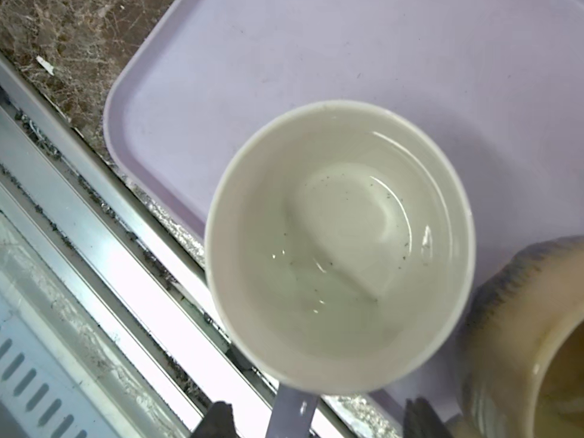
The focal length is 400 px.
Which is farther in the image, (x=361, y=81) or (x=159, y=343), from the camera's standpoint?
(x=159, y=343)

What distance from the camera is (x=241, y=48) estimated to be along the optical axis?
0.224 meters

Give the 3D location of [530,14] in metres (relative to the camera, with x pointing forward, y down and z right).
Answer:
(0.196, -0.100, 0.124)

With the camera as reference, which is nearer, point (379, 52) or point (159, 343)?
point (379, 52)

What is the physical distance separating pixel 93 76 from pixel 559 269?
0.838 ft

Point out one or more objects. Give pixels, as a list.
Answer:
- lavender-grey cup (338,244)

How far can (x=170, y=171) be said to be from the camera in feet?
0.758

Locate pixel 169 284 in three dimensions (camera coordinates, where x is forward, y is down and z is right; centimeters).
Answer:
(23.9, 3.4, -6.9)

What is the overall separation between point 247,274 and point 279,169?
38 millimetres

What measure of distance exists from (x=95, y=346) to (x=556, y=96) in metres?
0.279

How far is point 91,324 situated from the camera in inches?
9.48

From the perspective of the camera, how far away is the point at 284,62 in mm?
220

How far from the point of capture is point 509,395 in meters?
0.120

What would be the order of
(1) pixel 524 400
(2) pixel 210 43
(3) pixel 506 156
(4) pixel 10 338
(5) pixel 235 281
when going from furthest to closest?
(4) pixel 10 338 → (2) pixel 210 43 → (3) pixel 506 156 → (5) pixel 235 281 → (1) pixel 524 400

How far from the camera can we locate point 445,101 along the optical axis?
0.669 ft

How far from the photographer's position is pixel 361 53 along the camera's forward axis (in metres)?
0.212

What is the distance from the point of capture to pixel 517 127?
0.647ft

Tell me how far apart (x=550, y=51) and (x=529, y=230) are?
8.7 cm
